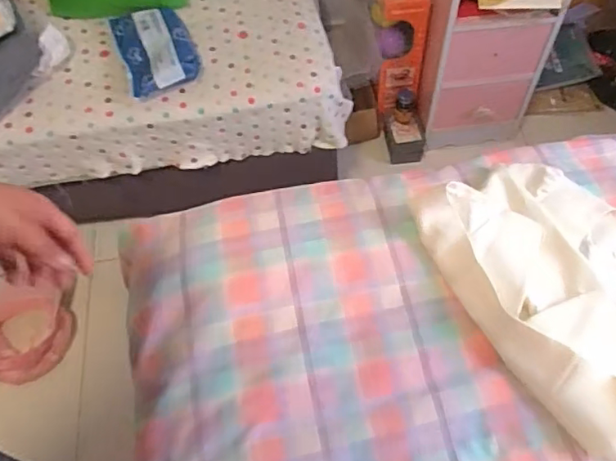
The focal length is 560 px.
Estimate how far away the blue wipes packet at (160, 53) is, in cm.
117.1
